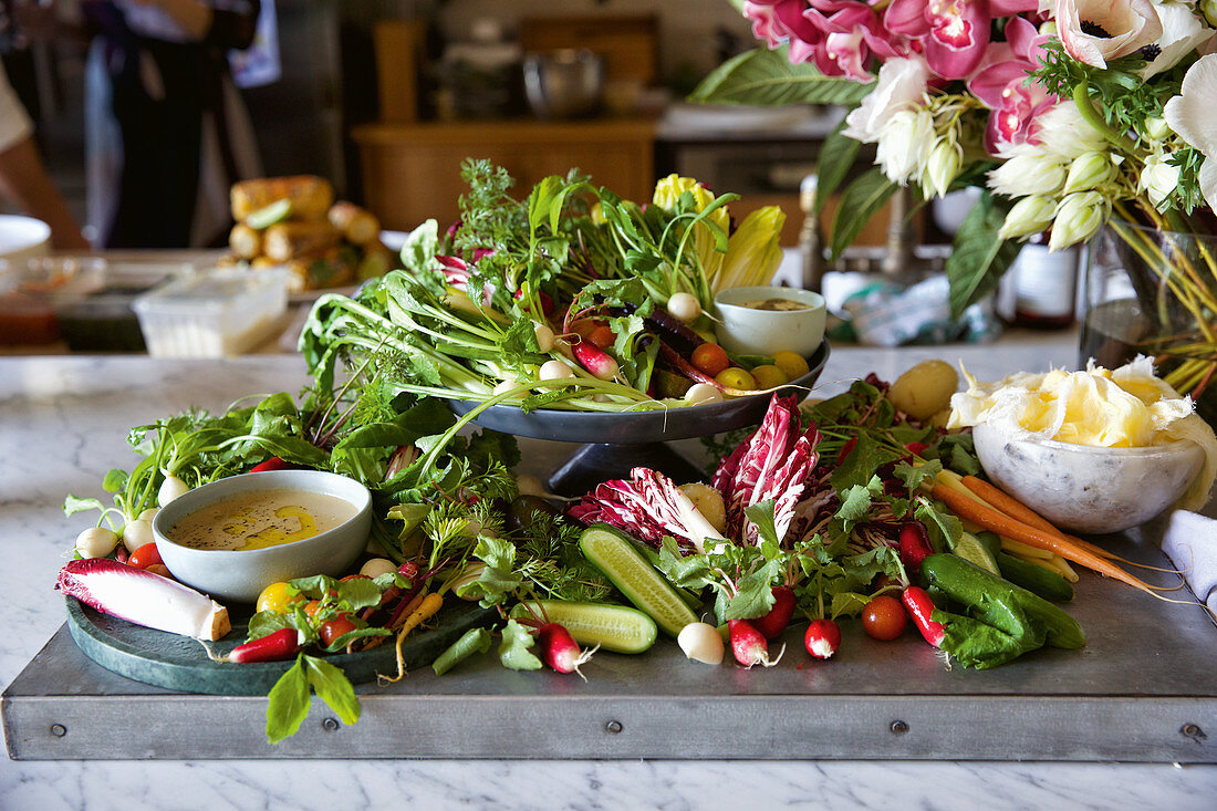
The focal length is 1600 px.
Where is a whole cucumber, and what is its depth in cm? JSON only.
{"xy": [1001, 595], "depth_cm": 94.4}
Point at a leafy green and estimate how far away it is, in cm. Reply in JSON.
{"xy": [775, 82], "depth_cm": 128.7}
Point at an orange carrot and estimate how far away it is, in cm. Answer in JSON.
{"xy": [1037, 537], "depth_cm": 103.6}
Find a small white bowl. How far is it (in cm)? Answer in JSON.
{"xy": [1087, 479], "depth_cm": 102.9}
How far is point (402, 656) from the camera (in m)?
0.936
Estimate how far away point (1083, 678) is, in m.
0.924
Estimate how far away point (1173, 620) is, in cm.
98.6
